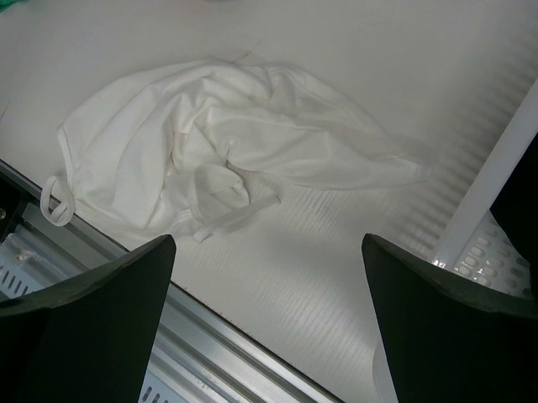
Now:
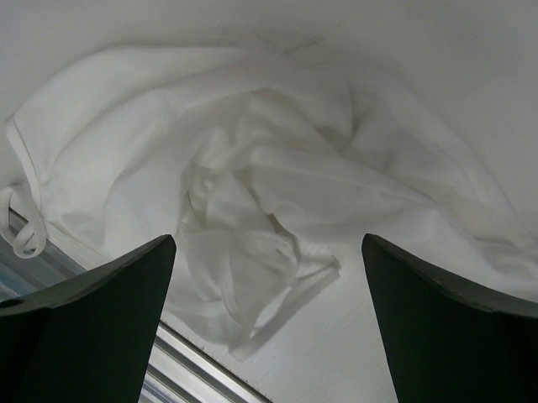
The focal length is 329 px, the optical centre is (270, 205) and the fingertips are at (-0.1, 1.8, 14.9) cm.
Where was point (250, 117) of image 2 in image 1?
[204, 91]
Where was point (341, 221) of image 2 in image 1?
[269, 152]
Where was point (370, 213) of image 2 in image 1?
[287, 142]
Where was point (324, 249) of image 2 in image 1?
[268, 190]
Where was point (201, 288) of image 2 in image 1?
[176, 205]
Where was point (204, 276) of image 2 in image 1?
[178, 196]
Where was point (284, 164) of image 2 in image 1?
[228, 116]
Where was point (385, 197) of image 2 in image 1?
[294, 130]
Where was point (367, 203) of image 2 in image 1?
[284, 136]
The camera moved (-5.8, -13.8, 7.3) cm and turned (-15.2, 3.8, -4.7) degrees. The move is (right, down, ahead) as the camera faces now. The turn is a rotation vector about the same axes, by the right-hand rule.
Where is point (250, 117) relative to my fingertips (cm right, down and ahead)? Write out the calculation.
In image 1: (204, 91)
Lens distortion: small
Without the rotation = (204, 91) rotated by (15.2, -3.8, 4.7) degrees = (184, -30)
Parallax in y = -30 - 117 = -147 px
Pixels from centre = -30 - 205 = -235 px
Depth = (focal length * move down - pixels from centre * move ahead) / parallax = (329 * (-13.8) - (-235) * 7.3) / (-147) = (-4540.2 - (-1715.5)) / (-147) = -2824.7 / (-147) = 19.2 cm
Right of the camera = (x - centre x) * depth / focal length = (250 - 270) * 19.2 / 329 = -1.2 cm
Down from the camera = (y - centre y) * depth / focal length = (117 - 205) * 19.2 / 329 = -5.1 cm
From the fingertips = (right, down, depth) - fingertips = (-1.2, -5.1, 19.2) - (-0.1, 1.8, 14.9) = (-1.1, -6.9, 4.3) cm
Between the fingers? no
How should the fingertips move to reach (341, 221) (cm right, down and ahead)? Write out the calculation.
In image 1: (269, 152)
Lens distortion: small
Without the rotation = (269, 152) rotated by (15.2, -3.8, 4.7) degrees = (255, 55)
Parallax in y = 55 - 221 = -166 px
Pixels from centre = 55 - 205 = -150 px
Depth = (focal length * move down - pixels from centre * move ahead) / parallax = (329 * (-13.8) - (-150) * 7.3) / (-166) = (-4540.2 - (-1095)) / (-166) = -3445.2 / (-166) = 20.8 cm
Right of the camera = (x - centre x) * depth / focal length = (341 - 270) * 20.8 / 329 = 4.5 cm
Down from the camera = (y - centre y) * depth / focal length = (221 - 205) * 20.8 / 329 = 1.0 cm
From the fingertips = (right, down, depth) - fingertips = (4.5, 1.0, 20.8) - (-0.1, 1.8, 14.9) = (4.6, -0.8, 5.9) cm
Between the fingers? no
